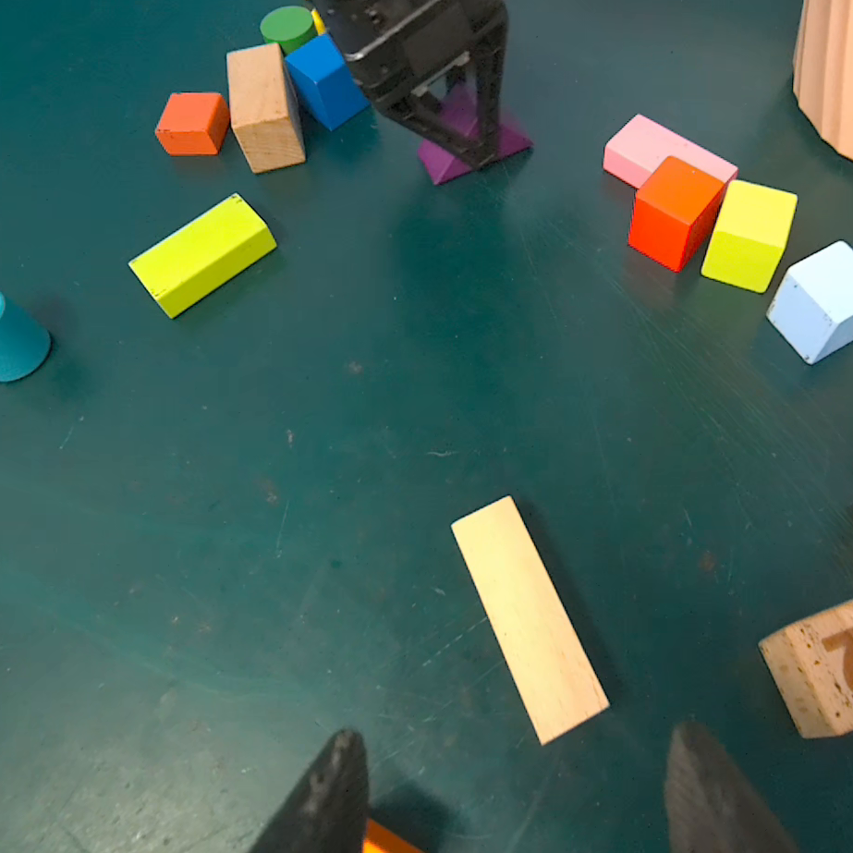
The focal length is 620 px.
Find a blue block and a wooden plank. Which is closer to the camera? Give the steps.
Blue block: at (323, 82), depth ≈ 33.5 cm
Wooden plank: at (528, 617), depth ≈ 21.5 cm
Depths: 21.5 < 33.5
Answer: wooden plank
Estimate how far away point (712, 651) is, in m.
0.221
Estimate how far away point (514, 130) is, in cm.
34.5
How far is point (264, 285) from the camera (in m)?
0.307
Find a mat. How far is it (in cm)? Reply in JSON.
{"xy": [290, 469], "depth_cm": 26.1}
